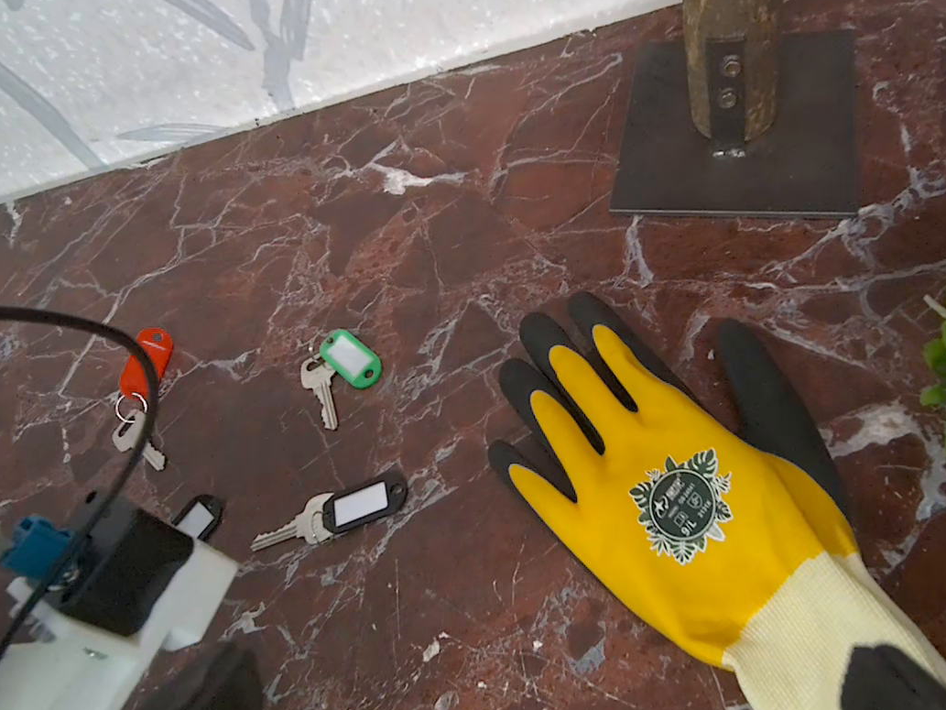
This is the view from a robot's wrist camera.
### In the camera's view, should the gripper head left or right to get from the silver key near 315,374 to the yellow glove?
right

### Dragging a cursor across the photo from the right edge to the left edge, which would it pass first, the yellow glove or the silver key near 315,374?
the yellow glove

